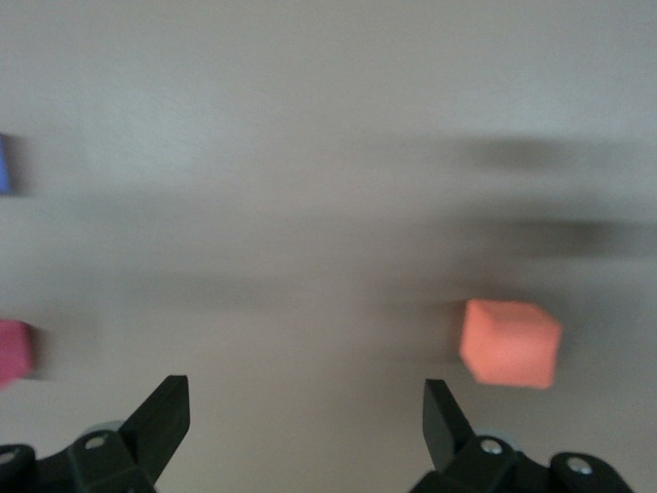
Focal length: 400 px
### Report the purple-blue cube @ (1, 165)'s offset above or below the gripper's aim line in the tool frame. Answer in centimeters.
It's 13 centimeters up in the gripper's frame.

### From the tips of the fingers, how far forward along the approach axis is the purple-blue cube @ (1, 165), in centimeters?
The purple-blue cube @ (1, 165) is 24 centimeters ahead.

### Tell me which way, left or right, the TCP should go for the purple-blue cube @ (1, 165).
The purple-blue cube @ (1, 165)? left.

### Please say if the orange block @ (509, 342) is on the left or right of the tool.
From what I can see, right.

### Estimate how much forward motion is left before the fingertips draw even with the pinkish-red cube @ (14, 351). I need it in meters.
Around 0.25 meters forward.

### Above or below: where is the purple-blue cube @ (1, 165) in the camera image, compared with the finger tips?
The purple-blue cube @ (1, 165) appears above the finger tips in the camera image.

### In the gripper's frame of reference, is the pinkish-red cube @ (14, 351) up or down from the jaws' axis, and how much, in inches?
It's 3 inches down in the gripper's frame.

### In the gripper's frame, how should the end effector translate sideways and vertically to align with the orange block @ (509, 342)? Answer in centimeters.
Shift 16 centimeters to the right and 3 centimeters down.

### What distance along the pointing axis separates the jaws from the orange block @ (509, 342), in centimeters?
Something like 18 centimeters.

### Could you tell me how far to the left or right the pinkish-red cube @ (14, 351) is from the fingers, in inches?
Around 13 inches to the left.

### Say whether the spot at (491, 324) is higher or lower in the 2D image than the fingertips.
The spot at (491, 324) is higher in the 2D image.

